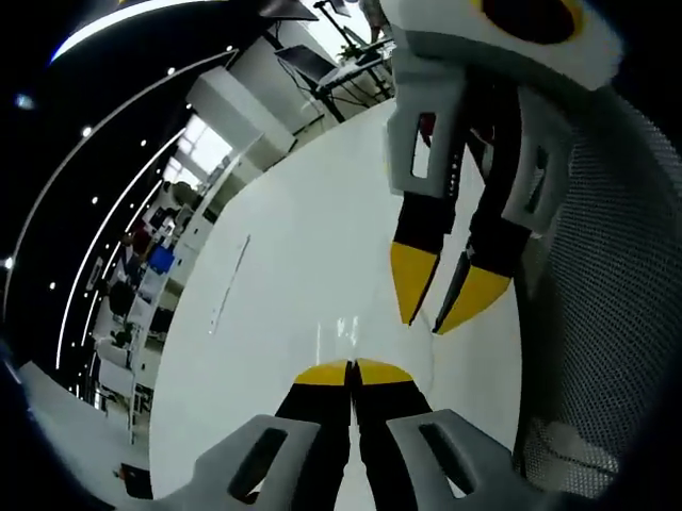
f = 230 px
camera-to-point [273, 94] distance (inches): 147
the white table at [288, 287] farther than point [452, 378] by (inches): 8
point [193, 229] camera distance (inches): 79
depth of point [181, 150] (inches): 169
closer to camera (point [522, 347] vs point [224, 429]): point [522, 347]
distance from camera to point [225, 332] (inches): 17
distance from point [522, 347] to the white table at [288, 287] (inches): 13
